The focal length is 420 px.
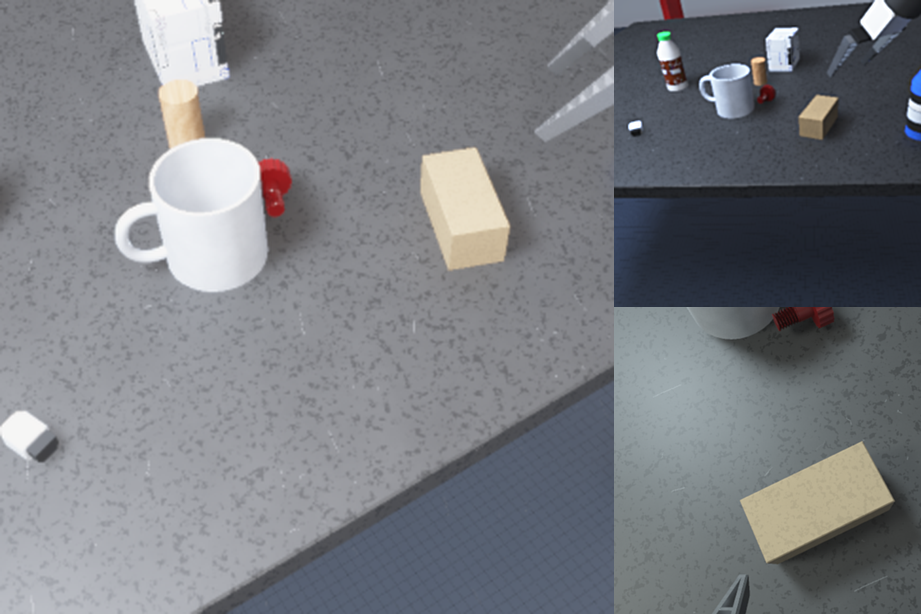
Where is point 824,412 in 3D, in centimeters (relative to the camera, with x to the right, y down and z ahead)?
(4.7, -4.0, 34.2)

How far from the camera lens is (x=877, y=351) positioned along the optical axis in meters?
0.347

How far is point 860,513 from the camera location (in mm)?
273

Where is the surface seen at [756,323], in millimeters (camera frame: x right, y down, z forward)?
(-9, -118, 361)

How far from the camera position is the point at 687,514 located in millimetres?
342

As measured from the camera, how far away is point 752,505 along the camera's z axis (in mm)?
288

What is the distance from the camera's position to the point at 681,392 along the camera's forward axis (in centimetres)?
37.2

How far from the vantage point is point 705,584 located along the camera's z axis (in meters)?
0.325

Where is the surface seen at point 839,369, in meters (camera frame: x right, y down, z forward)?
(0.061, -0.077, 0.349)

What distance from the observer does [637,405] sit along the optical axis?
0.376 metres

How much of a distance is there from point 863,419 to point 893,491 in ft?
0.209

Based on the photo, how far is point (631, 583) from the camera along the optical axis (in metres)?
0.336

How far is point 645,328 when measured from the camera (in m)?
0.396
